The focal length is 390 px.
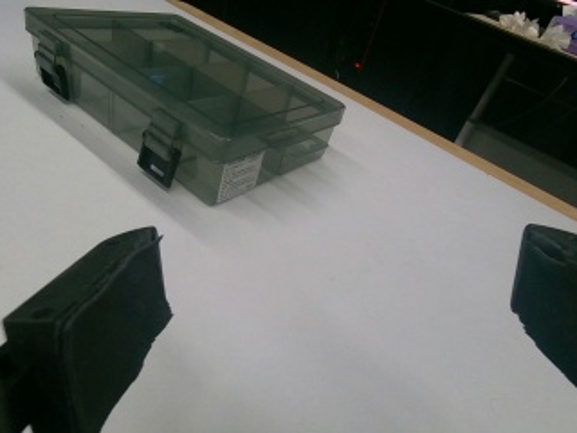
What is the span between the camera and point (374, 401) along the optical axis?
0.164 meters

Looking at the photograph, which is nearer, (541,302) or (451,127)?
(541,302)

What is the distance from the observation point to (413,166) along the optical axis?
0.360 metres

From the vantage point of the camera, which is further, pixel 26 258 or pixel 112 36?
pixel 112 36

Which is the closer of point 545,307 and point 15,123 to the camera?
point 545,307

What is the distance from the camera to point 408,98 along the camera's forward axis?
1.661m

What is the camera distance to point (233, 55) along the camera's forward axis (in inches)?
13.46

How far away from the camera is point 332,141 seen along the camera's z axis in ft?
1.163

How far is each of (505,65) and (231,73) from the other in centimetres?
144.7

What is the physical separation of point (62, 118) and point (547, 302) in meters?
0.290

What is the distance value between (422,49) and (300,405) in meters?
1.713

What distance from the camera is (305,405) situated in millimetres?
155

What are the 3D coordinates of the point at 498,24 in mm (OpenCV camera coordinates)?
(600, -549, 1090)

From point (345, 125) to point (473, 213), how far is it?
0.151 meters

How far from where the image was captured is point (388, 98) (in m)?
1.791

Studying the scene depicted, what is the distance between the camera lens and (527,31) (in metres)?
1.055

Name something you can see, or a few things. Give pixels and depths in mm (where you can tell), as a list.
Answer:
- small printed label [242, 175]: 238 mm
- box [184, 100]

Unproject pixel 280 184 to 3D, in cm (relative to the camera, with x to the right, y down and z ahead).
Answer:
(-0.5, -2.2, 27.5)
